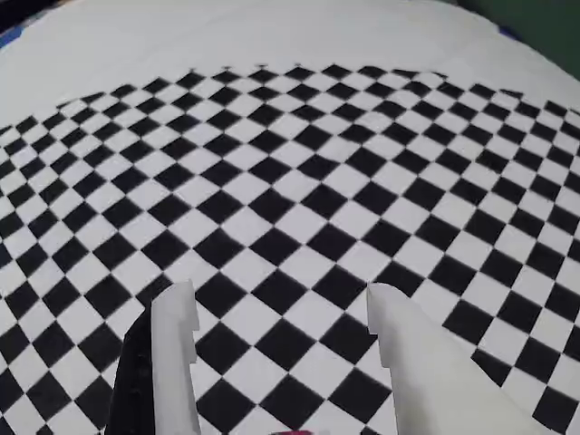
1. which is deeper point (x=105, y=209) or point (x=189, y=46)
Answer in JSON.
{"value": "point (x=189, y=46)"}
2. What is the depth value of point (x=300, y=247)? (Unit: centimetres) Answer in JSON.
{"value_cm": 24.7}
3. Between point (x=420, y=351) and point (x=403, y=130), which is at greater depth? Answer in JSON.
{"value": "point (x=403, y=130)"}
